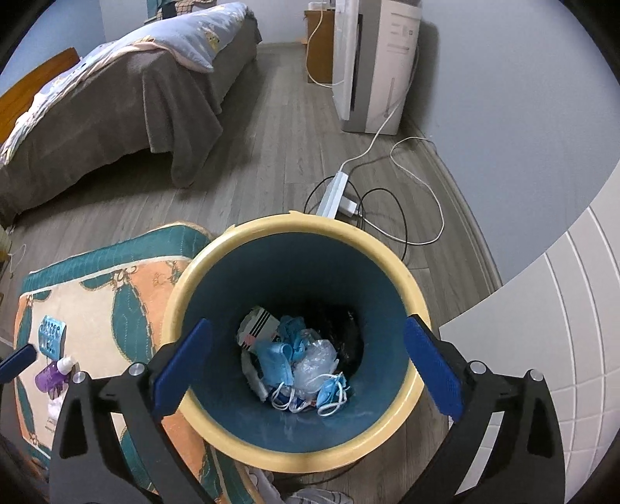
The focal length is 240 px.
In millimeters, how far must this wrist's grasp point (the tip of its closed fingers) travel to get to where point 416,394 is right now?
131

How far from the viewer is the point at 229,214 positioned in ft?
2.007

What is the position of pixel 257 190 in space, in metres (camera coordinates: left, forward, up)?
(0.143, 0.659, 0.181)

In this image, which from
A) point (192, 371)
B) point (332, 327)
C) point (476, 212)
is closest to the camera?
point (192, 371)

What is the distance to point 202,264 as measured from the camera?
9.16 inches

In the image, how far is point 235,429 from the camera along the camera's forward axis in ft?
0.561

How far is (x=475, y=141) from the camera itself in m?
0.454

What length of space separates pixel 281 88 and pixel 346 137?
0.666 meters

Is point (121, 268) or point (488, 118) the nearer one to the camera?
point (121, 268)

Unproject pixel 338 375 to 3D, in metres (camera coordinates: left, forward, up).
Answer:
(-0.046, 0.309, -0.176)

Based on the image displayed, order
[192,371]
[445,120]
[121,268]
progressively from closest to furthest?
[192,371], [121,268], [445,120]

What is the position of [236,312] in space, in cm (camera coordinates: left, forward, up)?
(10.1, 32.7, -8.5)

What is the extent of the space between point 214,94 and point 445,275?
942mm

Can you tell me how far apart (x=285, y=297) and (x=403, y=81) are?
0.817 meters

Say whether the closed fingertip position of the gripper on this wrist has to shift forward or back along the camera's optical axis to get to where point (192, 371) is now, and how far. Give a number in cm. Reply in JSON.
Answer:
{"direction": "back", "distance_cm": 4.5}

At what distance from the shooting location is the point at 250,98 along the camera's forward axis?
105.3 cm

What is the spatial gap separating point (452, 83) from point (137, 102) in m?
0.908

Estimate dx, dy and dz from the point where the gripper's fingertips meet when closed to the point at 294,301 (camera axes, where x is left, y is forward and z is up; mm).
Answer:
(21, 247, -40)

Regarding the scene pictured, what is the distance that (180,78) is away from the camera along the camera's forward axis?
1.543 ft

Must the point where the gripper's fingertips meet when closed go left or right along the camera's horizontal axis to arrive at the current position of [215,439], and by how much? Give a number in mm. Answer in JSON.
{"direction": "left", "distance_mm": 77}

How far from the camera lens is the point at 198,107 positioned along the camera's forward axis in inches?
23.20

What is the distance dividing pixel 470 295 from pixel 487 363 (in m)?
0.256

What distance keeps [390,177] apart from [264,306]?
0.566 metres

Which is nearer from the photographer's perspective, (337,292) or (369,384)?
(369,384)

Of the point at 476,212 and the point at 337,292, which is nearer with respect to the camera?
the point at 337,292

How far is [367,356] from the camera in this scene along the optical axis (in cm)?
32.4

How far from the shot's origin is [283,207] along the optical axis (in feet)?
2.041
